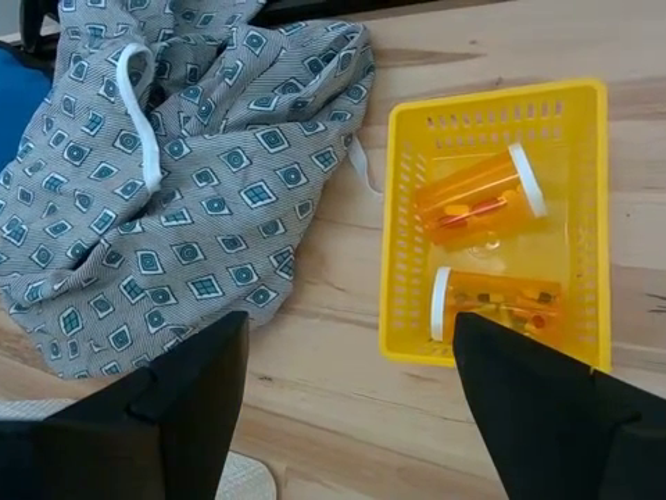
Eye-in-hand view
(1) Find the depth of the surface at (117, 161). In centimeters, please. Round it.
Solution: About 31 cm.
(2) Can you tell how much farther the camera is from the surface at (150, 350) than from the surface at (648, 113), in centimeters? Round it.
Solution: About 4 cm.
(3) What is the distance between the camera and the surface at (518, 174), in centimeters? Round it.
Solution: About 26 cm.
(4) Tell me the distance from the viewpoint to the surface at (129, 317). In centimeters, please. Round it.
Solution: About 31 cm.
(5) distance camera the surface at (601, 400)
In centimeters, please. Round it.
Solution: About 7 cm.
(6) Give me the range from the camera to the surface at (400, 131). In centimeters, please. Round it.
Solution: About 28 cm.
